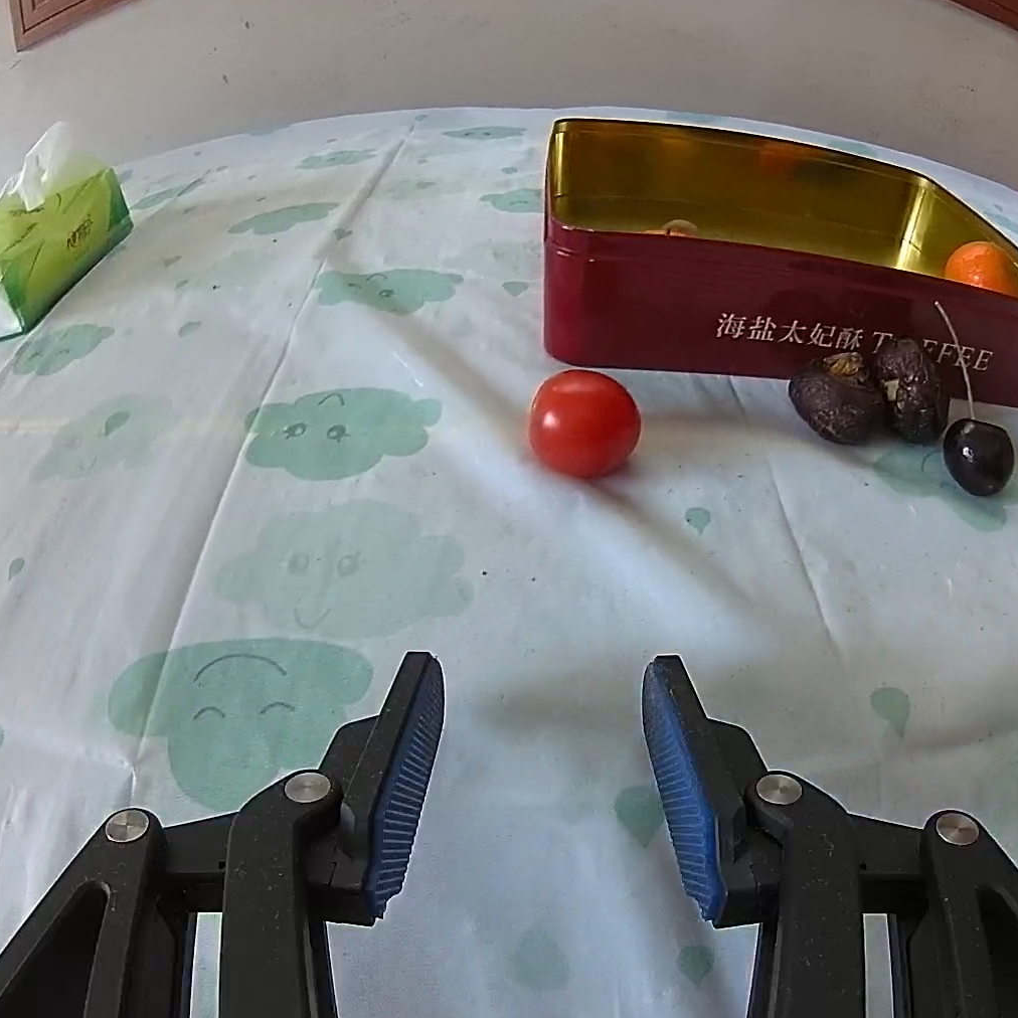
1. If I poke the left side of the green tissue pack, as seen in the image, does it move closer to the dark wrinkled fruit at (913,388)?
yes
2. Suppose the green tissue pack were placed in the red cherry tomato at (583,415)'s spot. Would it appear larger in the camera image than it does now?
yes
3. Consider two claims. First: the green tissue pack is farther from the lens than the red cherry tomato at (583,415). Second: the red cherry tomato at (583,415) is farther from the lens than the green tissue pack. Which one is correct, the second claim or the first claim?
the first claim
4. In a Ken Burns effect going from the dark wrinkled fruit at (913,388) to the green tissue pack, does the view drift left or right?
left
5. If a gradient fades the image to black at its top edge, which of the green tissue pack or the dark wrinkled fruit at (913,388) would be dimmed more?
the green tissue pack
